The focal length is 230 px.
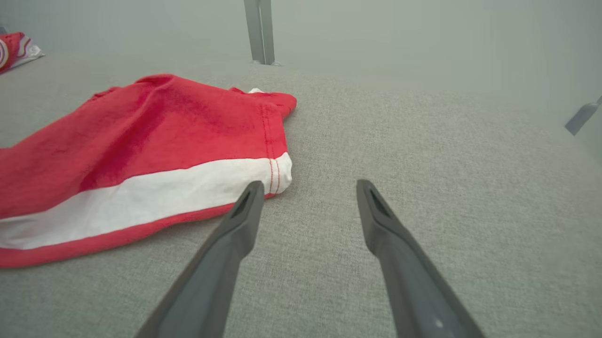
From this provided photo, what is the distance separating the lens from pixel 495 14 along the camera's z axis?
53.6cm

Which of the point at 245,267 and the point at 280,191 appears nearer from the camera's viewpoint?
the point at 245,267

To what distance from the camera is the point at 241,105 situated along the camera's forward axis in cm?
21.5

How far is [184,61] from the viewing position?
15.70 inches

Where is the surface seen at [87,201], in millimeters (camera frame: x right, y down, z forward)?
(-168, 25, 178)

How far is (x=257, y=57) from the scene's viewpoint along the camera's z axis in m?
0.728

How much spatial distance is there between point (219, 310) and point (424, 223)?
0.174 m

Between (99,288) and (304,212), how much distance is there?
0.499ft

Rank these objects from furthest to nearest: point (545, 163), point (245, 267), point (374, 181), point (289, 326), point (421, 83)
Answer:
point (421, 83), point (545, 163), point (374, 181), point (245, 267), point (289, 326)

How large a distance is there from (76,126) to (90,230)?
81mm

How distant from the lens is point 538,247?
175 mm

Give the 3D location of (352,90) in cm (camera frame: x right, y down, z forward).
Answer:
(7.4, -11.3, 33.2)

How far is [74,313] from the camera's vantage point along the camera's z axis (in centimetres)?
14.5

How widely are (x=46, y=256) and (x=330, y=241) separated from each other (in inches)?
8.23

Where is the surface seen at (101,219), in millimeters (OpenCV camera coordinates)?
(-151, 38, 171)

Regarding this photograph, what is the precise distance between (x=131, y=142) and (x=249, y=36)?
63.0 cm

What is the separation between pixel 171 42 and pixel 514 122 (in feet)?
2.960

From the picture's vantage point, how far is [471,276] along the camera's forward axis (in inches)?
6.31

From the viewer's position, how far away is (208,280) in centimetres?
6.2

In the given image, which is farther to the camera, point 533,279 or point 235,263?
point 533,279

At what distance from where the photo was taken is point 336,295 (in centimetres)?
15.2

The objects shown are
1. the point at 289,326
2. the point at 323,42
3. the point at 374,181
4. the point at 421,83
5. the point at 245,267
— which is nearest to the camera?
the point at 289,326
